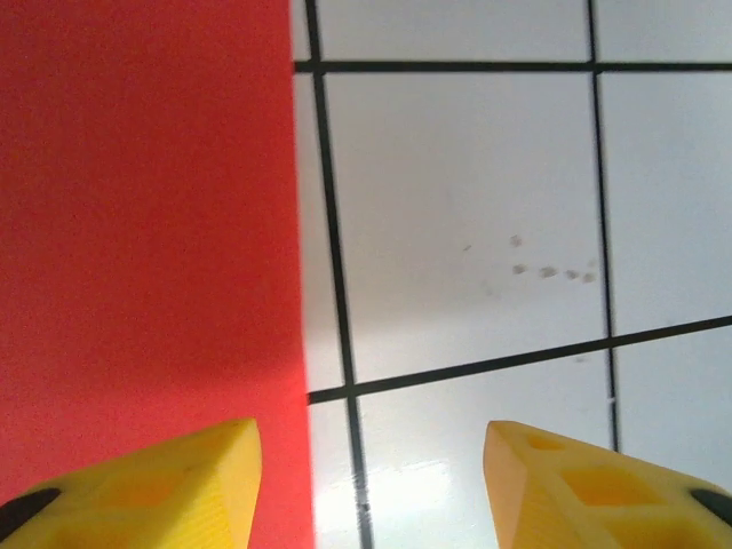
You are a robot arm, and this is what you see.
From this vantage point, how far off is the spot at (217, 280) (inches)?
5.2 inches.
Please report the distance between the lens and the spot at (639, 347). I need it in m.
0.171 metres.
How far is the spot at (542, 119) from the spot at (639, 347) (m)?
0.094 metres.
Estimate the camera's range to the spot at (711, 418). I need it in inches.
7.2 inches.
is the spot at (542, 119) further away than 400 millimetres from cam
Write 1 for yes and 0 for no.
0
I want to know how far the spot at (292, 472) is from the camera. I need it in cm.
14.0 centimetres.
